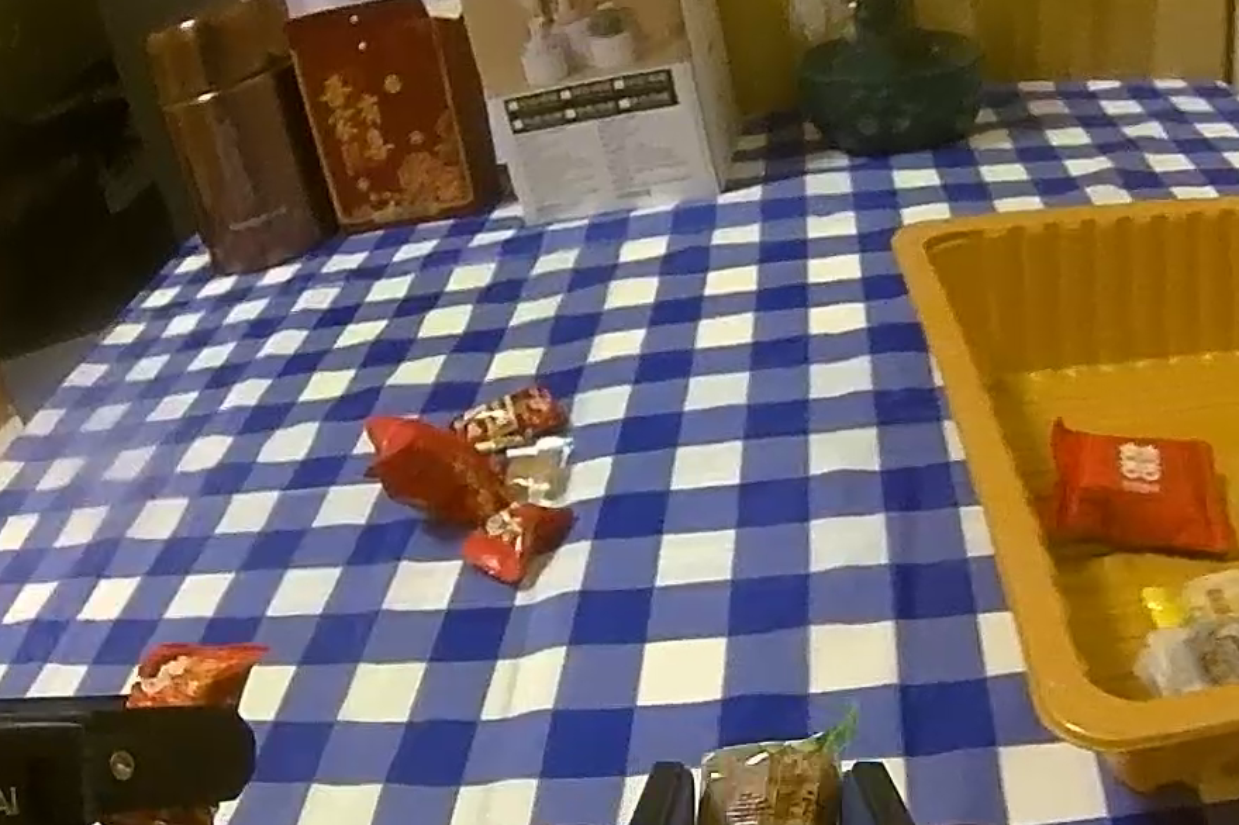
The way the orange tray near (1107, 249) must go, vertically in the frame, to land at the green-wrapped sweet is down.
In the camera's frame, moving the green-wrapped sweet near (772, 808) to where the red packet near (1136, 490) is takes 123 millimetres right, 50 millimetres up and 204 millimetres forward.
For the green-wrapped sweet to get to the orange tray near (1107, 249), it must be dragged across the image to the right.
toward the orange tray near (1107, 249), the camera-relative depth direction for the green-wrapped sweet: farther
